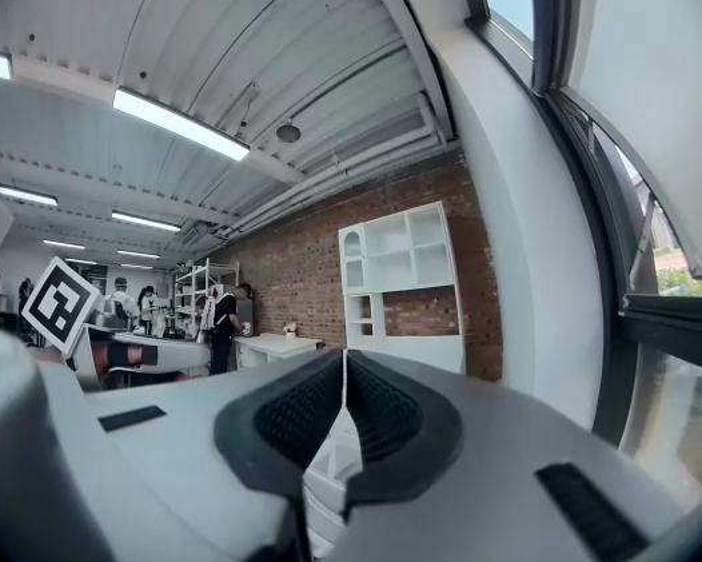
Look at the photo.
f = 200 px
depth from camera for the hutch near (399, 270)
Use metres. Answer in JSON.
=> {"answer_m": 1.84}
How far back from the lens is the spot at pixel (216, 294)? Use metres. Answer in JSON.
=> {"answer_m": 2.79}
How far is the spot at pixel (322, 262) from me, looking through this camera? Use metres. Answer in JSON.
=> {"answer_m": 2.44}
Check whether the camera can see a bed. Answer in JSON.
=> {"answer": false}
